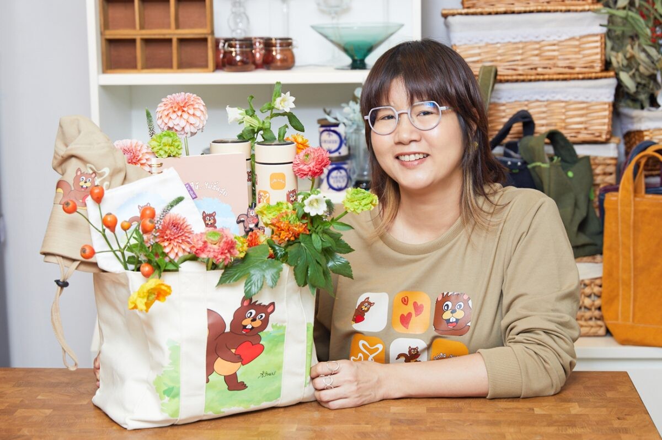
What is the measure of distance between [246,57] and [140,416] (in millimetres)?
1378

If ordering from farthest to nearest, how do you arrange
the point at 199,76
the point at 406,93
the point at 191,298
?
1. the point at 199,76
2. the point at 406,93
3. the point at 191,298

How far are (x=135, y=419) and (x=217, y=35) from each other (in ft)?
5.40

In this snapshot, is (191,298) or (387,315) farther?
(387,315)

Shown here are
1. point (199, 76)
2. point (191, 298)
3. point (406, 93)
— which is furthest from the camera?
point (199, 76)

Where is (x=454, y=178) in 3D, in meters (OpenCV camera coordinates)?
(0.25, -0.08, 1.47)

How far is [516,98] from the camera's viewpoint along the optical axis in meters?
2.25

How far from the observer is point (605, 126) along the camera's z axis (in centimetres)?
223

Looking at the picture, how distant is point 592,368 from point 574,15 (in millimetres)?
1051

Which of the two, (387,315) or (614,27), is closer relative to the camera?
(387,315)

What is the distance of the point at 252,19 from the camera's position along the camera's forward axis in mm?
2396

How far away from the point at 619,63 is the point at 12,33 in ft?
6.32

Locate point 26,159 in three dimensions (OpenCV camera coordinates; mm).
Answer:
(-1017, -202, 2416)

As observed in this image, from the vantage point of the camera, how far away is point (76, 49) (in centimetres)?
251

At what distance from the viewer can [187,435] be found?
1008 mm

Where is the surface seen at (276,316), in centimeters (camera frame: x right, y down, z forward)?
(-8, 14, 103)

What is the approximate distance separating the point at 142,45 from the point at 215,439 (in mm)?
1501

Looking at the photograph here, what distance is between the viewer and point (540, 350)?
120 cm

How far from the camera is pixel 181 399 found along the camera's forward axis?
1.01 metres

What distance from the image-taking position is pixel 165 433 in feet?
3.32

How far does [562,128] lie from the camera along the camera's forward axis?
2250mm

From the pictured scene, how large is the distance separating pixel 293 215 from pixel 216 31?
1.54 m

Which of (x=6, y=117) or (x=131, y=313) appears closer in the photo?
(x=131, y=313)
